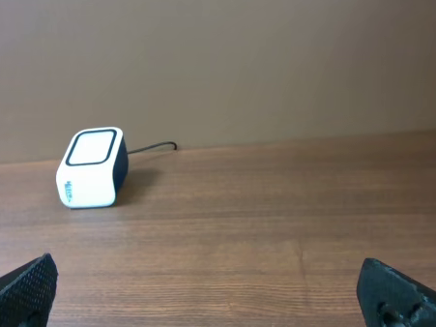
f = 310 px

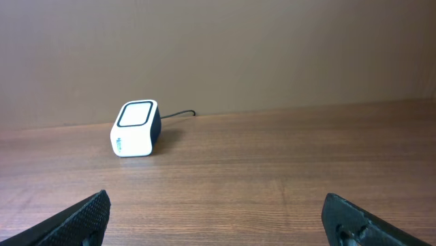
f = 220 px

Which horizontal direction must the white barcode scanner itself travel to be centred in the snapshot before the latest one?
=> Right.
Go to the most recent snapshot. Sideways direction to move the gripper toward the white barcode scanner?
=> Left.
